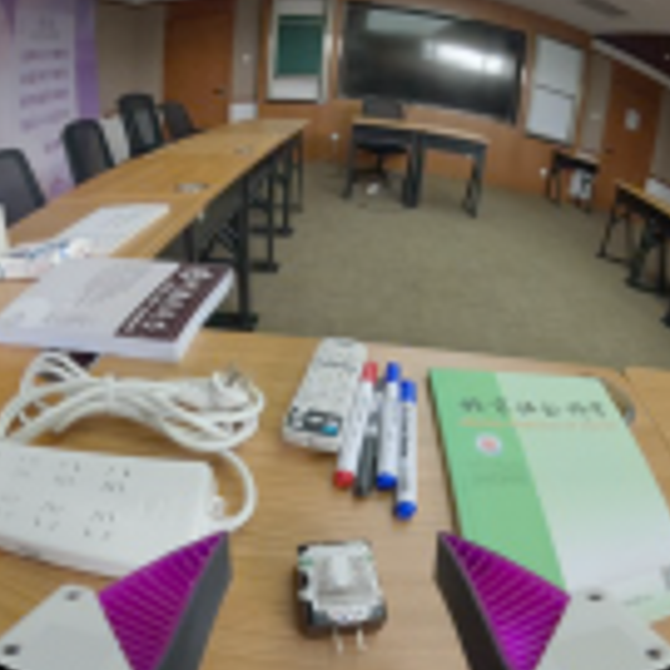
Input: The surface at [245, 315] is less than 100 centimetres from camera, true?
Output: no
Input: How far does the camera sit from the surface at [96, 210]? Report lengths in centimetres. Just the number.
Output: 86.1
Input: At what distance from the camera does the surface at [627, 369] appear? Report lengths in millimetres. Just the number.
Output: 478
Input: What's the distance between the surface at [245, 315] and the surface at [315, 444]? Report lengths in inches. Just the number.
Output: 62.6
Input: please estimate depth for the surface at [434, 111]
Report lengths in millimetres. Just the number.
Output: 4829
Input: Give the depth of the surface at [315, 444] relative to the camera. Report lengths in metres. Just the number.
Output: 0.320
